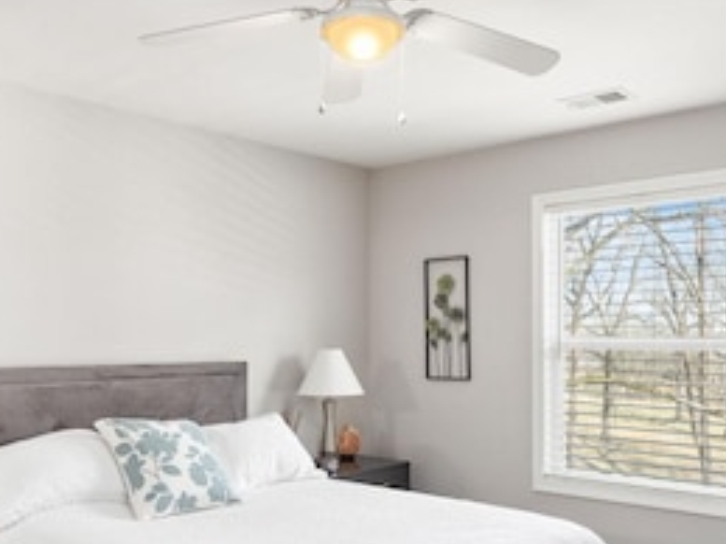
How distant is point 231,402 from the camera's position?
425cm

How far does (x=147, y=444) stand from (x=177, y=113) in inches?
62.6

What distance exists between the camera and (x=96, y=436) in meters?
3.37

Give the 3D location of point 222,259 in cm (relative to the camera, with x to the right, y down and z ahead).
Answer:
(-71, -5, 437)

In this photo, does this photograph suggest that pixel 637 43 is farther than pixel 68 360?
No

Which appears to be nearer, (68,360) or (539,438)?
(68,360)

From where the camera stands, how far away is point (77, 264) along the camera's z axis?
3.77 metres

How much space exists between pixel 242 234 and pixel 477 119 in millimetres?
1329

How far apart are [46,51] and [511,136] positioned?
2302 mm

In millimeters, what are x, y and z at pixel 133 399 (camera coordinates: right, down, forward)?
(-1029, 579, 3801)

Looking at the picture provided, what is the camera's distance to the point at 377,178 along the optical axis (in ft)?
17.3

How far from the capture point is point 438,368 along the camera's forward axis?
4843mm

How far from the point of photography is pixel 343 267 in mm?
5070

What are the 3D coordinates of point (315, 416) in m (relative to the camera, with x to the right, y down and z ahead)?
(-0.27, 0.83, 4.82)

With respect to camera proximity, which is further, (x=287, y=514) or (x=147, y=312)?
(x=147, y=312)

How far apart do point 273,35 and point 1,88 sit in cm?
132

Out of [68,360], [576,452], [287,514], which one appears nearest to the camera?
[287,514]

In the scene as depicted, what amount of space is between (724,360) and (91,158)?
3.02 metres

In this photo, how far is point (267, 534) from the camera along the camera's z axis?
2737 mm

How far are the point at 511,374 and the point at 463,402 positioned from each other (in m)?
0.34

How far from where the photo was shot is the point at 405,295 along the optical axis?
5042mm

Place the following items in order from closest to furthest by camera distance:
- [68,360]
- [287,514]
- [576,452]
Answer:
[287,514], [68,360], [576,452]

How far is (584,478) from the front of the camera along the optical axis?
425 centimetres
